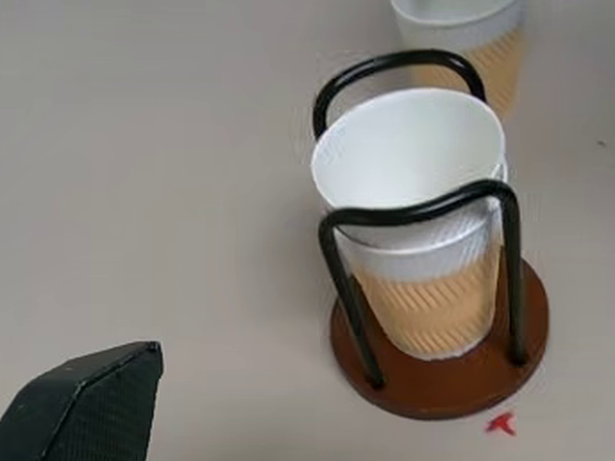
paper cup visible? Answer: yep
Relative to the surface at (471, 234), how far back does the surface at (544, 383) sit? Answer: 4.4 cm
